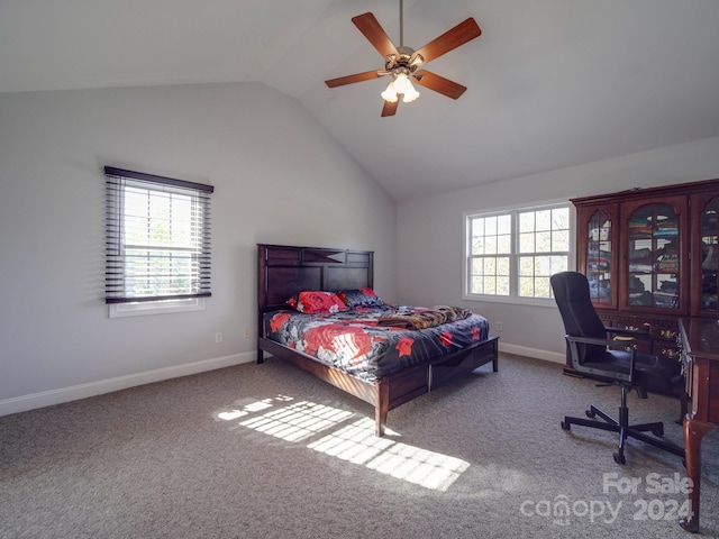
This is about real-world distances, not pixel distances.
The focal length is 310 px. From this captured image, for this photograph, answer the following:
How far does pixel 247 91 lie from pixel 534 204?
3.96 metres

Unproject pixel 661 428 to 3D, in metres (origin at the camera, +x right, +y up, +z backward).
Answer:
(2.08, -1.10, -2.14)

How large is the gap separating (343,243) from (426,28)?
290 centimetres

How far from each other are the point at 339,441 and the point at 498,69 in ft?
11.9

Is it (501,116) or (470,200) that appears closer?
(501,116)

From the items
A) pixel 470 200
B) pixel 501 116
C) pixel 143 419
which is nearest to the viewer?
pixel 143 419

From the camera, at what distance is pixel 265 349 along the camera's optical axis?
147 inches

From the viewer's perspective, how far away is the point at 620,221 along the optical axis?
322 cm

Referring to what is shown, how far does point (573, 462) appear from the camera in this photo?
192cm

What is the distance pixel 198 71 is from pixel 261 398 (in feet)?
10.7

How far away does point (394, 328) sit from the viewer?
2742 millimetres

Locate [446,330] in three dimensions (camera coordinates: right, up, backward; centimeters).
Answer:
(80, -56, -285)

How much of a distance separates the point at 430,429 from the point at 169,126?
383 cm

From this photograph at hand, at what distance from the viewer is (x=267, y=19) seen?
8.60ft

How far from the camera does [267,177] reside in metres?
4.09

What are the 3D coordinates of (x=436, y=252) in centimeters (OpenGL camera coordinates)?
(128, 29, -518)

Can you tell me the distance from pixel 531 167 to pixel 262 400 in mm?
4206

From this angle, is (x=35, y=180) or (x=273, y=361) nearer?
(x=35, y=180)

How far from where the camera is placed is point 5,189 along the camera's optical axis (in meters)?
2.44

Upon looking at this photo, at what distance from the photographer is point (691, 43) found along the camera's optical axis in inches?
95.3

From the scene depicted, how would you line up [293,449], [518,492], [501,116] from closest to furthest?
[518,492] < [293,449] < [501,116]

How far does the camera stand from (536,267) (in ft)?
13.8

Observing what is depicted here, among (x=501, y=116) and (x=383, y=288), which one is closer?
(x=501, y=116)
